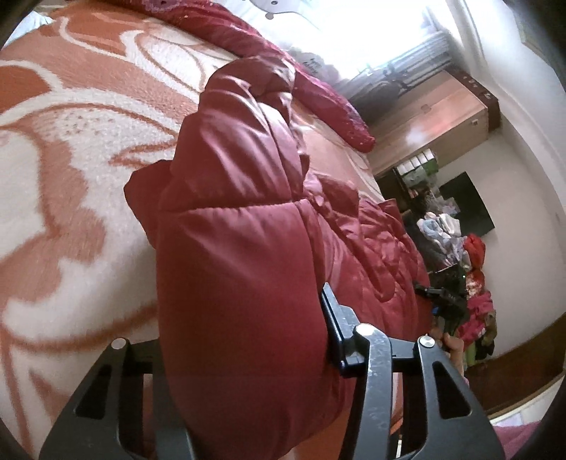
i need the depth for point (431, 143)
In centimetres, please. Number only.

162.2

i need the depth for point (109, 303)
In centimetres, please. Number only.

14.2

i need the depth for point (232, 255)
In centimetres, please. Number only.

7.6

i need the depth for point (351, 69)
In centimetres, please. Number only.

118.2

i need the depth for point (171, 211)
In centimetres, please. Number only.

8.1

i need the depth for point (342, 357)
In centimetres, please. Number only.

6.9

